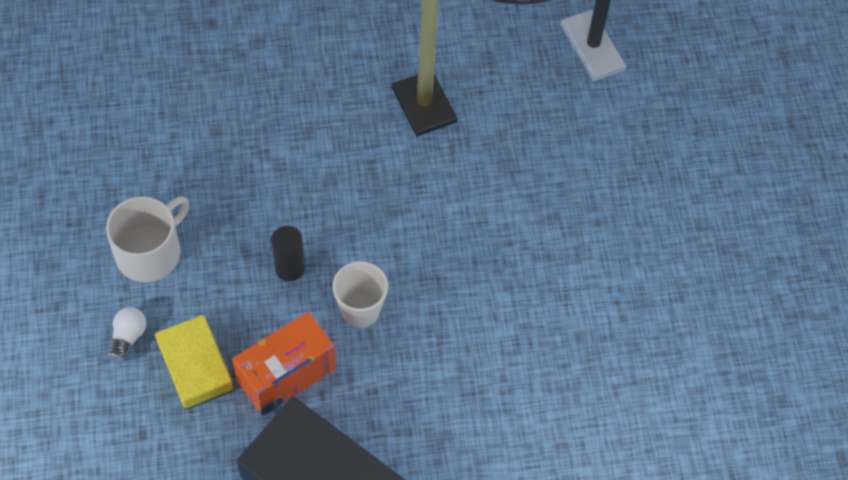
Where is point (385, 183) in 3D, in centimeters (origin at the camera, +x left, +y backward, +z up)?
(5.5, -209.7, 8.1)

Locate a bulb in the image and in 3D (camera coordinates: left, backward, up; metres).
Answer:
[125, 333], at (0.395, -1.933, -0.124)

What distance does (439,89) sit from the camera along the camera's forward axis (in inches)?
85.00

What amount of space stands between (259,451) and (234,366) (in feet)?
0.42

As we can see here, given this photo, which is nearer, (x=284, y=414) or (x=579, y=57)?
(x=284, y=414)

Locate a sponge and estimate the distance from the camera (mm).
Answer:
(194, 362), 1918 mm

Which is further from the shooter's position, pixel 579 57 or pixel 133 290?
pixel 579 57

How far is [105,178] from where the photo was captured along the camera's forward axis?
6.844 feet

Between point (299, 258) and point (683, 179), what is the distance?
57.3 centimetres

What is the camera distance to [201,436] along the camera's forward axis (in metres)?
1.91

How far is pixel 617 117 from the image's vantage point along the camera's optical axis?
7.098ft

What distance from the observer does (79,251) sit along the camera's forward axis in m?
2.03

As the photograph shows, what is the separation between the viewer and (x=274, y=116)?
2145 mm

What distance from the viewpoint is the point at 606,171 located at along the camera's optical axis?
6.949 feet

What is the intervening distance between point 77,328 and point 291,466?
1.233 feet

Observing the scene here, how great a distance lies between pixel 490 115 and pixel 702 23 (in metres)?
0.38

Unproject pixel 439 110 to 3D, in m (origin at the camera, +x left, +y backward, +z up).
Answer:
(-0.023, -2.141, 0.190)

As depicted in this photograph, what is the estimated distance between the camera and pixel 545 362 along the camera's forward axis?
1971 mm

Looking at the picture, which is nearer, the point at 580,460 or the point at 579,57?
the point at 580,460
